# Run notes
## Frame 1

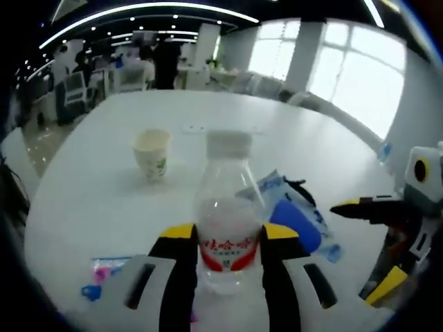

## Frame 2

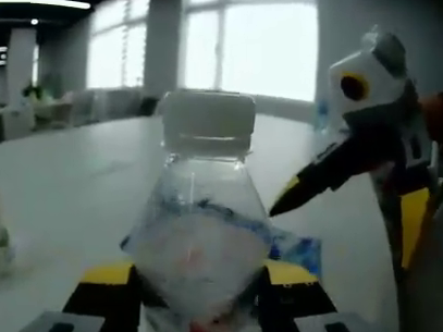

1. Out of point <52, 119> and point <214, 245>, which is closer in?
point <214, 245>
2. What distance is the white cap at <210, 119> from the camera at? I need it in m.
0.08
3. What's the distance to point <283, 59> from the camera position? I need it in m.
2.21
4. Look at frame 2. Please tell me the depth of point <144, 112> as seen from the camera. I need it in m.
2.55
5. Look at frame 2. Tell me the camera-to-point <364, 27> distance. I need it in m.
1.69
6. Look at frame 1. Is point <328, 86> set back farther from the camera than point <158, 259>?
Yep
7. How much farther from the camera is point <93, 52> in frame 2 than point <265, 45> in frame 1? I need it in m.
0.59
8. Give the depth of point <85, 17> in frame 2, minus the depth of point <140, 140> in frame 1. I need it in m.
3.25
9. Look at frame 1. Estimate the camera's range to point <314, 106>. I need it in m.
2.21
